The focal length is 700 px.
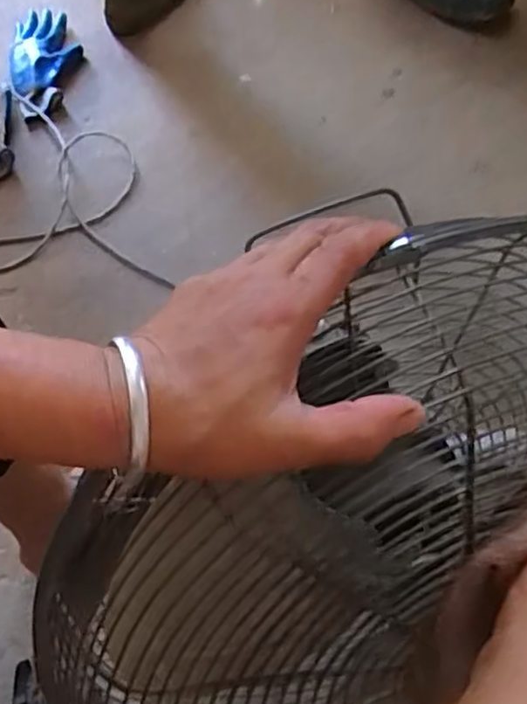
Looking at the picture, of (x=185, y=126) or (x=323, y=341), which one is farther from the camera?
(x=185, y=126)

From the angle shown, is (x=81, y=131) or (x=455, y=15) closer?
(x=81, y=131)

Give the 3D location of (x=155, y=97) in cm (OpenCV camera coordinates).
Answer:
(-17.2, -40.1, 109.6)

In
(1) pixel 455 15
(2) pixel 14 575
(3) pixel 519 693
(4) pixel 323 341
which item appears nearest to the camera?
(3) pixel 519 693

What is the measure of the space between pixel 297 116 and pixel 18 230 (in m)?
0.452

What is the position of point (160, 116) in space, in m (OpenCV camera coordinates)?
(-0.160, -0.363, 1.073)

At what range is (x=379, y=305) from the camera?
0.431 m

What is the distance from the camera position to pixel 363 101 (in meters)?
1.082

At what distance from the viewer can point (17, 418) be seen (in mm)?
260

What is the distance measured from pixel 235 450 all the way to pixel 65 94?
3.142ft

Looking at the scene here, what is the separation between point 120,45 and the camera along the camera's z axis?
1135 millimetres

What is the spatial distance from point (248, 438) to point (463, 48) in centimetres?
106.0

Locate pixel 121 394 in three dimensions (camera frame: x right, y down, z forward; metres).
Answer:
(-0.058, 0.017, 0.278)

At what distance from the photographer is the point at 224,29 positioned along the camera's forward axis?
46.60 inches

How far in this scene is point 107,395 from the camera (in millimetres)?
274

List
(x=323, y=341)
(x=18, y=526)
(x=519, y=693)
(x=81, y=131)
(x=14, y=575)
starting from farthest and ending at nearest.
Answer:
(x=81, y=131), (x=14, y=575), (x=18, y=526), (x=323, y=341), (x=519, y=693)

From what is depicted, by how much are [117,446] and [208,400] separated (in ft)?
0.134

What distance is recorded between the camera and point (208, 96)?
110.3cm

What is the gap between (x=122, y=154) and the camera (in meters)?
1.031

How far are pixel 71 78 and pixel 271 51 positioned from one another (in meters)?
0.324

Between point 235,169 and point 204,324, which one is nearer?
point 204,324

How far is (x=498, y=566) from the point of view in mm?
330

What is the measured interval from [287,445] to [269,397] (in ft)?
0.067
